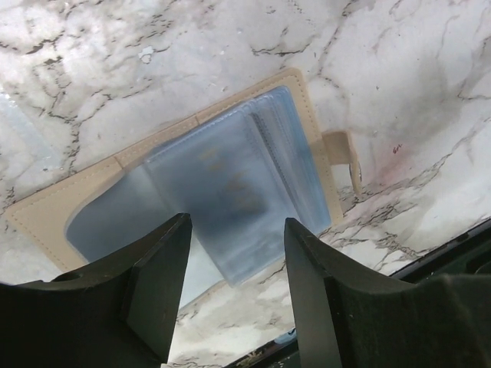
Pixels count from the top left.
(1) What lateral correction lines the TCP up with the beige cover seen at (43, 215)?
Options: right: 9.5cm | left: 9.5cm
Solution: left: 9.5cm
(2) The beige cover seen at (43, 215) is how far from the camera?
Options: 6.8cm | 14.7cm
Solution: 14.7cm
